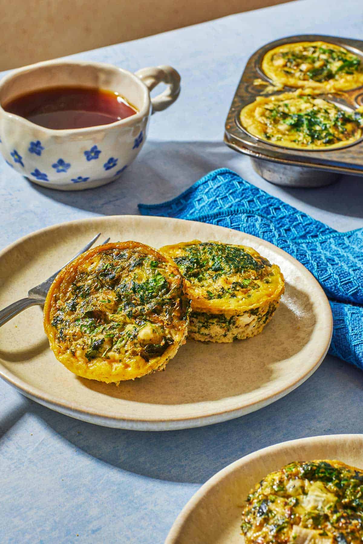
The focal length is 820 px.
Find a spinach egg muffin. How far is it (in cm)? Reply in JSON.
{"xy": [117, 312], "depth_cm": 39.0}
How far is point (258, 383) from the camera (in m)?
0.389
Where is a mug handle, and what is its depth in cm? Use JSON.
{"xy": [161, 78], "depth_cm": 53.2}
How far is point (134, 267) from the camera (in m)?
0.403
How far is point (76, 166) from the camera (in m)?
0.486
